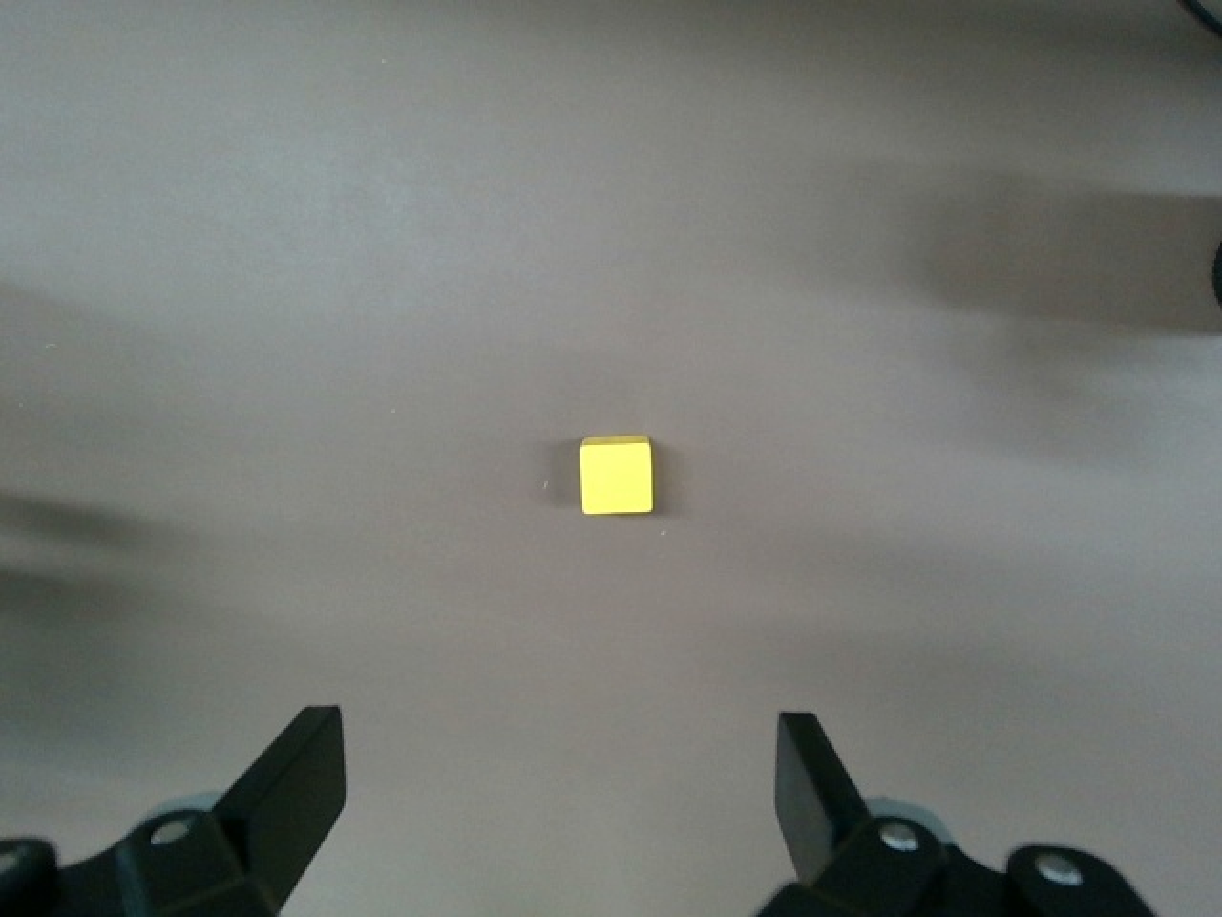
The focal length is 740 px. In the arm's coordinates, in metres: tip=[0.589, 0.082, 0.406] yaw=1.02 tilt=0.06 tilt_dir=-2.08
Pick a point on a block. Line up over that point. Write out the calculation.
Block: pixel (617, 476)
Going straight down, the gripper lands at: (626, 485)
Offset right in the image ≈ -0.006 m
Offset up in the image ≈ 0.007 m
Image right, in the arm's axes = (cos(yaw), sin(yaw)) = (cos(1.02), sin(1.02)) = (0.523, 0.852)
Image up, in the arm's axes = (-sin(yaw), cos(yaw)) = (-0.852, 0.523)
Move = offset right × image right + offset up × image up = -0.006 × (0.523, 0.852) + 0.007 × (-0.852, 0.523) = (-0.009, -0.001) m
Target = tip + move = (0.589, 0.082) + (-0.009, -0.001) = (0.580, 0.081) m
Distance to move = √((-0.009)² + (-0.001)²) = 0.009 m
Lined up to begin with (within 0.02 m)? 0.009 < 0.02, so yes
